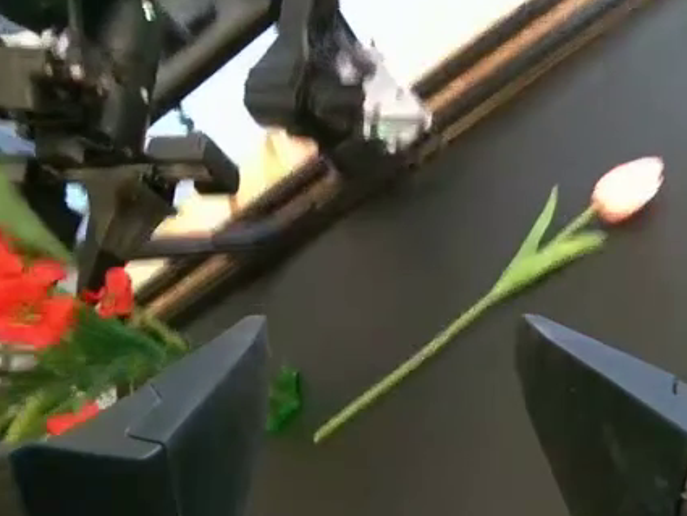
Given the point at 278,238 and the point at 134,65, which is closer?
the point at 134,65

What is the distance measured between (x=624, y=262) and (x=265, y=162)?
1.407 ft

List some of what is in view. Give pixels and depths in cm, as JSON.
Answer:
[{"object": "mat", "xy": [603, 196], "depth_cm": 39.2}]

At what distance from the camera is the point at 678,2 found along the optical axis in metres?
0.462

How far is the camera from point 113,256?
310 mm

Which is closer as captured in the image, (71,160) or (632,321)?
(71,160)

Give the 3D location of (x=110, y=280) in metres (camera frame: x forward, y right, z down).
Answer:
(0.307, -0.136, 0.013)

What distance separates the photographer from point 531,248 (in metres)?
0.419

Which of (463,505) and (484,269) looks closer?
(463,505)

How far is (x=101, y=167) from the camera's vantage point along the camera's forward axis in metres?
0.304

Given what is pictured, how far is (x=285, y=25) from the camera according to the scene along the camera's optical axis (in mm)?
459

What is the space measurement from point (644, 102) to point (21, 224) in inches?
18.68

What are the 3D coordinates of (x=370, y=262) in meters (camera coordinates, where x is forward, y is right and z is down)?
(0.506, 0.027, 0.005)

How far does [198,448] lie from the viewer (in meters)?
0.066

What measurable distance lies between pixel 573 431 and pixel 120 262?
0.946ft

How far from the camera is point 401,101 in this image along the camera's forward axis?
1.803ft

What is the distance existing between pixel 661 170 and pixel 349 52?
36.6 cm

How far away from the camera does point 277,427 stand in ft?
1.551
